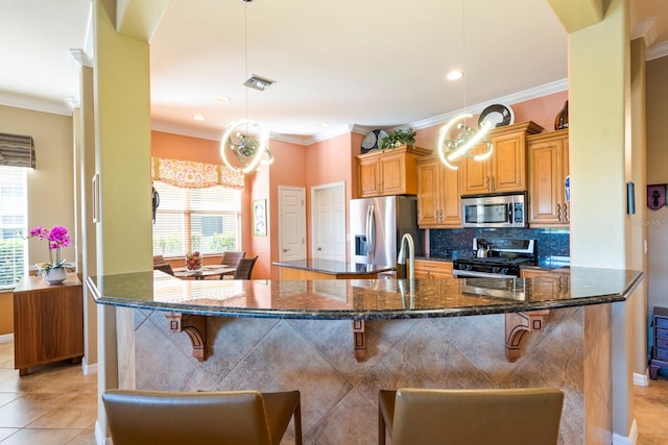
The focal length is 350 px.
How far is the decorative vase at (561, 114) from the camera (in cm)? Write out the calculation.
Opposite edges: (565, 100), (565, 129)
Actual size ≈ 30.0 cm
Size in the image = 129 - 100 = 29 px
Distance = focal length × actual size / size in the image = 350 × 30.0 / 29 = 362.1 cm
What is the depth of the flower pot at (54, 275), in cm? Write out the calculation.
Opposite edges: (43, 275), (67, 275)
Actual size ≈ 22.2 cm
Size in the image = 67 - 43 = 24 px
Distance = focal length × actual size / size in the image = 350 × 22.2 / 24 = 323.8 cm
